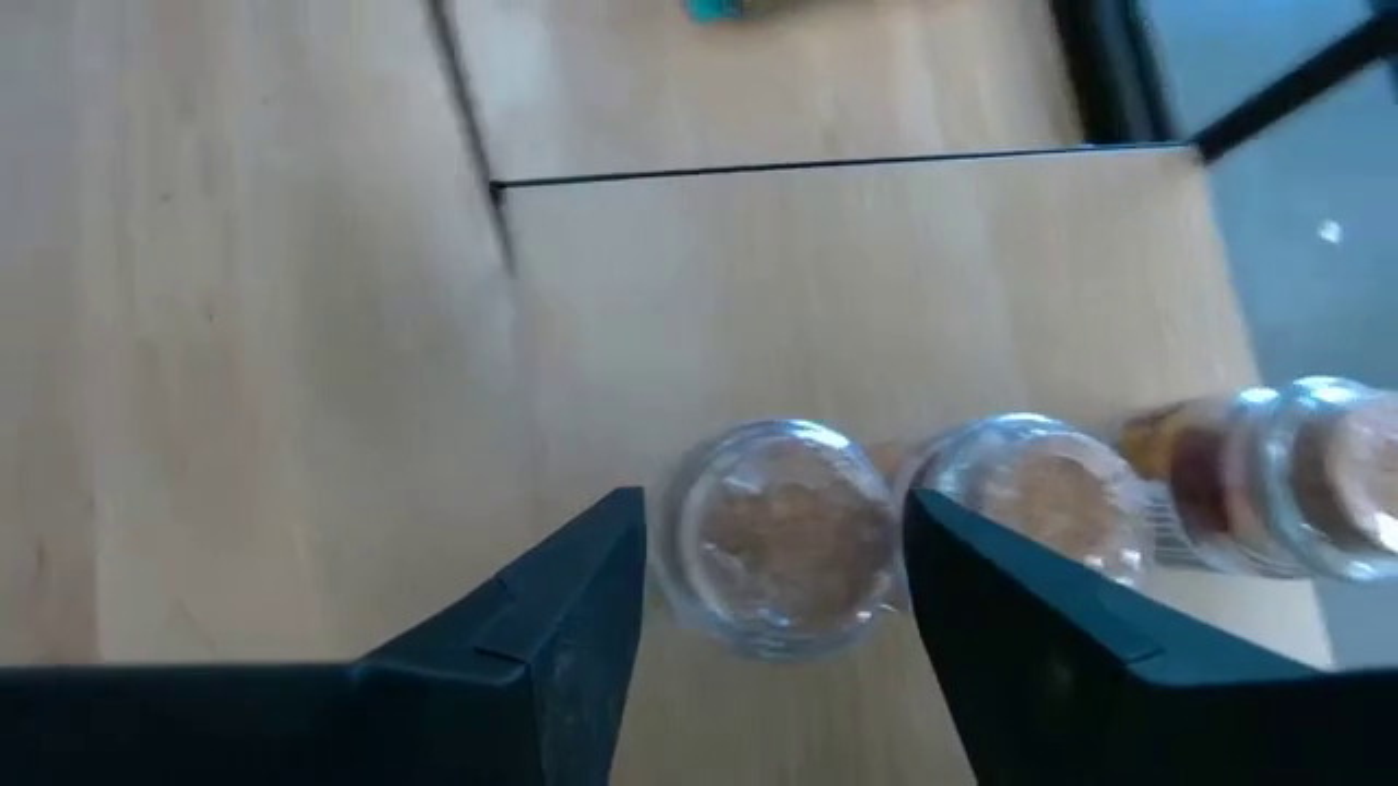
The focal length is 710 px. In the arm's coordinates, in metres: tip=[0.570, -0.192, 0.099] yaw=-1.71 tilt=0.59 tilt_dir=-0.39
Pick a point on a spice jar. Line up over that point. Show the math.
Spice jar: at (778, 522)
Going straight down, the gripper lands at: (780, 516)
Offset right in the picture: about -0.002 m
Offset up in the picture: about -0.001 m
Picture right, in the arm's axes = (cos(yaw), sin(yaw)) = (cos(-1.71), sin(-1.71)) = (-0.139, -0.990)
Picture up, in the arm's axes = (-sin(yaw), cos(yaw)) = (0.990, -0.139)
Move = offset right * picture right + offset up * picture up = -0.002 * (-0.139, -0.990) + (-0.001) * (0.990, -0.139) = (-0.001, 0.002) m
Target = tip + move = (0.570, -0.192) + (-0.001, 0.002) = (0.569, -0.190) m
Length of the move = sqrt((-0.001)^2 + 0.002^2) = 0.002 m
Lined up before the move (within 0.02 m)? 0.002 < 0.02, so yes
